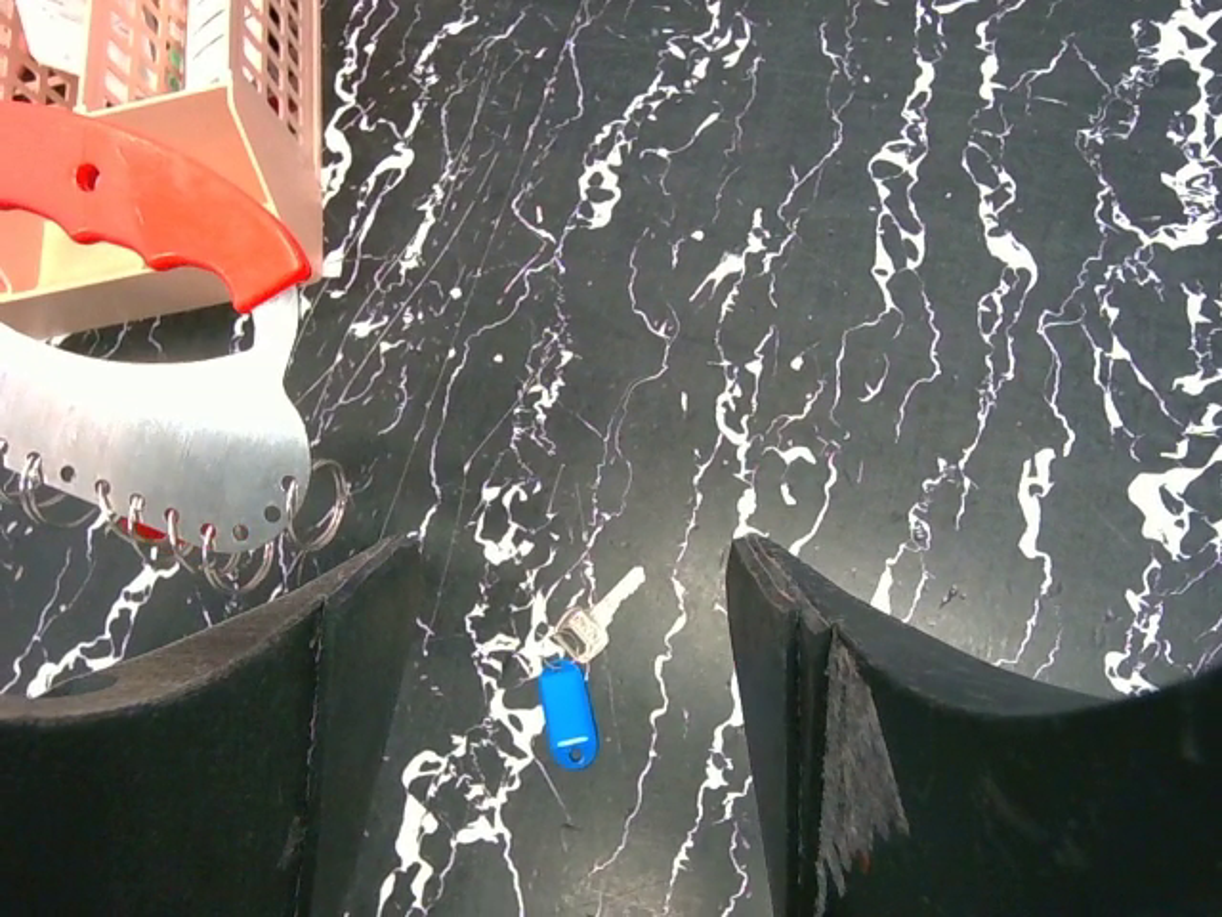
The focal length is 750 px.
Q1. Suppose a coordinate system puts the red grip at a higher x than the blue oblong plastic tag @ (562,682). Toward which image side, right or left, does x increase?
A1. left

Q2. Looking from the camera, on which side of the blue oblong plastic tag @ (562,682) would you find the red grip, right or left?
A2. left

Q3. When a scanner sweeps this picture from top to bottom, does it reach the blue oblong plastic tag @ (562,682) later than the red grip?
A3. yes

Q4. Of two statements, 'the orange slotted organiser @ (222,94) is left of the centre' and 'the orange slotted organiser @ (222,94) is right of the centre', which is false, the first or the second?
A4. the second

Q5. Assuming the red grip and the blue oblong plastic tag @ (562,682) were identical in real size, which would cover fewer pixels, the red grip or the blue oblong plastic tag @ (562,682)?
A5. the blue oblong plastic tag

